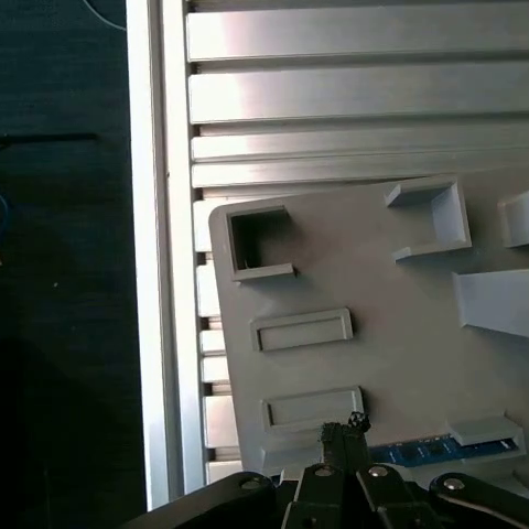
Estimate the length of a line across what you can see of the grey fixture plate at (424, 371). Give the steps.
Actual span ≈ 15.4 cm
Edge pixels: (387, 183), (417, 437)
Span in the image = √((417 − 387)² + (437 − 183)²) = 256 px
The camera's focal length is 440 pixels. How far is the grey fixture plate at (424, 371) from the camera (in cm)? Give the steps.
Depth = focal length × actual span ÷ span in the image = 440 × 15.4 ÷ 256 = 26.5 cm
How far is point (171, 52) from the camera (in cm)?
27.1
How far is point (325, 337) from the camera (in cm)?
25.2
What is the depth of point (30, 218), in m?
1.096
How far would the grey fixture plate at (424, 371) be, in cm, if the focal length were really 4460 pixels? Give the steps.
Depth = focal length × actual span ÷ span in the image = 4460 × 15.4 ÷ 256 = 268.3 cm
